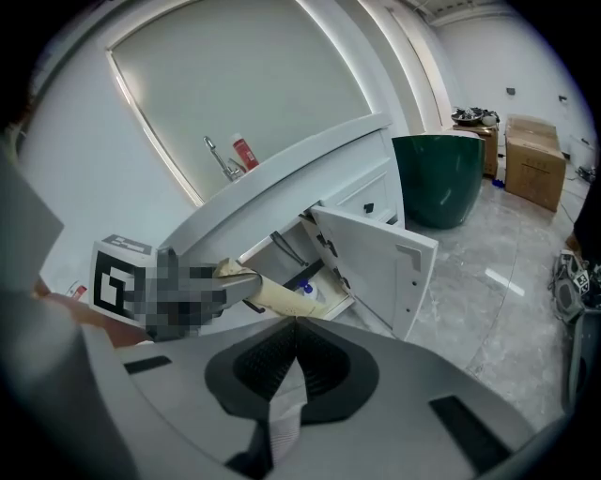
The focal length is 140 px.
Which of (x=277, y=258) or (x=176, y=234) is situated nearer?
(x=176, y=234)

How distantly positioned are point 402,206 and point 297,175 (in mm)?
472

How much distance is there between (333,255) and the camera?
43.4 cm

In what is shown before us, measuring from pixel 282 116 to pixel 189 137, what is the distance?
0.583 meters

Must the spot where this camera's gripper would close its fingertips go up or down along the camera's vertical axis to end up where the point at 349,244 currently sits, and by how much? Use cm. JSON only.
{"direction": "up", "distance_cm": 5.2}

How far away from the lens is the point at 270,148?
31.13 inches

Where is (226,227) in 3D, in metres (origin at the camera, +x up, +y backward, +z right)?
(0.036, -0.291, -0.157)

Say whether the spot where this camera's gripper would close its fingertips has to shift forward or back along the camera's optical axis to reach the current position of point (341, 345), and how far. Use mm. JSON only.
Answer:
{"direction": "back", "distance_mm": 46}

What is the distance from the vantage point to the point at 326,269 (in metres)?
0.764

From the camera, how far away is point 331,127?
0.858 metres

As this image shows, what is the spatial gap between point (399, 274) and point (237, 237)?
0.330 meters

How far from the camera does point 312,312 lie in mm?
238

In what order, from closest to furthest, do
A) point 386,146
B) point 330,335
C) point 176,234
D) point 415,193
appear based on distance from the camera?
point 330,335
point 176,234
point 386,146
point 415,193

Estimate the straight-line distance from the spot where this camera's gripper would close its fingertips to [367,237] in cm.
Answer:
18.3

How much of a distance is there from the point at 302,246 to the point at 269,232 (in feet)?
1.997

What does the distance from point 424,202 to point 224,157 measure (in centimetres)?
129.1

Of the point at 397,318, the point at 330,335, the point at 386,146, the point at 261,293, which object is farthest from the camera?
the point at 386,146

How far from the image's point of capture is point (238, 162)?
0.603 m

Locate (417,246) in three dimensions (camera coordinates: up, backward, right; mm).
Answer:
(-3, -139, 140)

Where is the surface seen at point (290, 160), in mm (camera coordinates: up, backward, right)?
(175, -274, -17)

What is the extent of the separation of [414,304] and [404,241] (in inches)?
5.59

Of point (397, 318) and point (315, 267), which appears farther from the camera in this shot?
point (315, 267)

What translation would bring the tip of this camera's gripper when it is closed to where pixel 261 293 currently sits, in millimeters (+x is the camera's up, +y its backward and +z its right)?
(-19, -87, -46)

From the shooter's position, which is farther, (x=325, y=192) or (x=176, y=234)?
(x=325, y=192)

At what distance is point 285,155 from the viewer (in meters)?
0.265

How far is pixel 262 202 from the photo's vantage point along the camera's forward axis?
0.303 metres

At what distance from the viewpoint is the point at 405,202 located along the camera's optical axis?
34.63 inches
